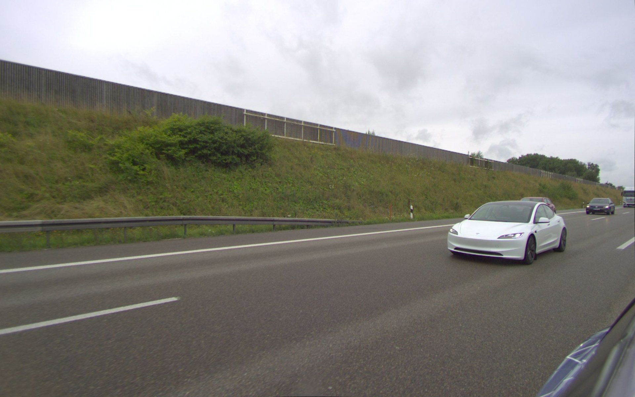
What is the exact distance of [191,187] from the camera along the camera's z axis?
57.2ft

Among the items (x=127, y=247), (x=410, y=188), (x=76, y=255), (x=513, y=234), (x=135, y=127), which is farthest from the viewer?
(x=410, y=188)

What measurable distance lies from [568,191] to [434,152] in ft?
136

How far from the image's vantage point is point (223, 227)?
1361cm

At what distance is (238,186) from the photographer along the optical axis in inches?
762

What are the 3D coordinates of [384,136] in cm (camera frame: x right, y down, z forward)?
(865, -675, 3975)

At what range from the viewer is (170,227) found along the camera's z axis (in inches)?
492

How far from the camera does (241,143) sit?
2135cm

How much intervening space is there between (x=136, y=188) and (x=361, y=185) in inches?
668

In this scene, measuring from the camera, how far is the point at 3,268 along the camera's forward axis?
6621 mm

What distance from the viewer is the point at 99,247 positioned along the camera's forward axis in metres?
9.33

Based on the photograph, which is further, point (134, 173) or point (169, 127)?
point (169, 127)

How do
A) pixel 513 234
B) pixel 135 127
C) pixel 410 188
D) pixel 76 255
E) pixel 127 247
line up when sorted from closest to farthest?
pixel 513 234
pixel 76 255
pixel 127 247
pixel 135 127
pixel 410 188

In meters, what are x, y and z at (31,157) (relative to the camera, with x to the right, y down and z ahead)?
(-12.09, -1.53, 14.10)

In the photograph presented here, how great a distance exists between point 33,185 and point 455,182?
132 ft

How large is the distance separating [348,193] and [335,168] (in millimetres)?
4111

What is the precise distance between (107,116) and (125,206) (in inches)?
331

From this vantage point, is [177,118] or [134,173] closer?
[134,173]

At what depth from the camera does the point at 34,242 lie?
31.9 ft

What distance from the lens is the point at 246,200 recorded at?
721 inches

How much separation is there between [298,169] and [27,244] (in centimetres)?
1700

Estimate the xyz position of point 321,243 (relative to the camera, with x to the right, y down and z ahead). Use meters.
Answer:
(0.28, 1.47, 10.35)

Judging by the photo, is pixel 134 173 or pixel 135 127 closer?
pixel 134 173
